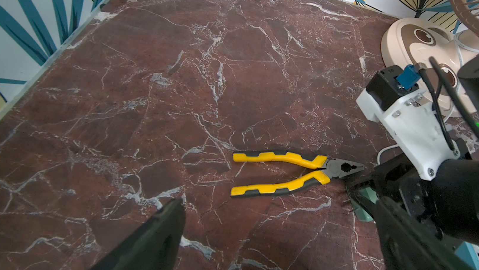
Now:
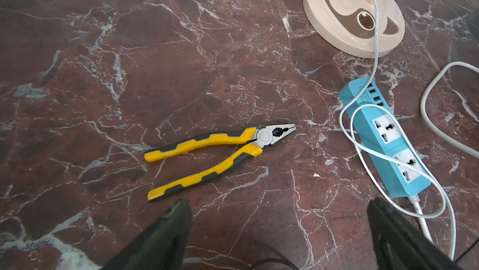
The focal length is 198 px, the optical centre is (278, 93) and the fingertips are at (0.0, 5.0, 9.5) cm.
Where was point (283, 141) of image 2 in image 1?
[348, 177]
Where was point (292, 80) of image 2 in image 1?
[363, 120]
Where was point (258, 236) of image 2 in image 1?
[314, 264]
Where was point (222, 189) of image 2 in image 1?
[288, 206]
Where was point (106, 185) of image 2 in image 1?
[199, 170]
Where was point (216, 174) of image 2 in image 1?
[287, 190]
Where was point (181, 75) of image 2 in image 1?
[267, 92]
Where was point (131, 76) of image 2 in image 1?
[229, 83]
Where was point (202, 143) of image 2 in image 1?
[279, 157]
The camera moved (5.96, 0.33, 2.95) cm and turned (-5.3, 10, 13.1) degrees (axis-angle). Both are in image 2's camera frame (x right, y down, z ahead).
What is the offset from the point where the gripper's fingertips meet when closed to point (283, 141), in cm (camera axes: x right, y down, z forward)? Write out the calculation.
In image 1: (348, 177)
Lens distortion: small
Without the rotation = (348, 177) rotated by (5.3, -10, -13.1) degrees = (323, 140)
Disparity in x = 323 − 283 = 40 px
Pixels from centre = 323 − 278 = 45 px
Depth = (focal length × move right − pixels from centre × move ahead) ÷ disparity = (198 × 5.96 − 45 × 2.95) ÷ 40 = (1180.08 − 132.75) ÷ 40 = 1047.33 ÷ 40 = 26.2 cm
Right of the camera ≈ 0.6 cm
Down from the camera ≈ 5.9 cm
Offset = (right, down, depth) − fingertips = (0.6, 5.9, 26.2) − (0.0, 5.0, 9.5) = (0.6, 0.9, 16.7) cm
Is that point where the fingertips would close? no
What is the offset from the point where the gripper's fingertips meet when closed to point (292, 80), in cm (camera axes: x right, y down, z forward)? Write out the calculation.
In image 1: (363, 120)
Lens distortion: small
Without the rotation = (363, 120) rotated by (5.3, -10, -13.1) degrees = (326, 86)
Disparity in x = 326 − 292 = 34 px
Pixels from centre = 326 − 278 = 48 px
Depth = (focal length × move right − pixels from centre × move ahead) ÷ disparity = (198 × 5.96 − 48 × 2.95) ÷ 34 = (1180.08 − 141.6) ÷ 34 = 1038.48 ÷ 34 = 30.5 cm
Right of the camera ≈ 2.1 cm
Down from the camera ≈ -1.8 cm
Offset = (right, down, depth) − fingertips = (2.1, -1.8, 30.5) − (0.0, 5.0, 9.5) = (2.1, -6.8, 21.0) cm
Is that point where the fingertips would close? no
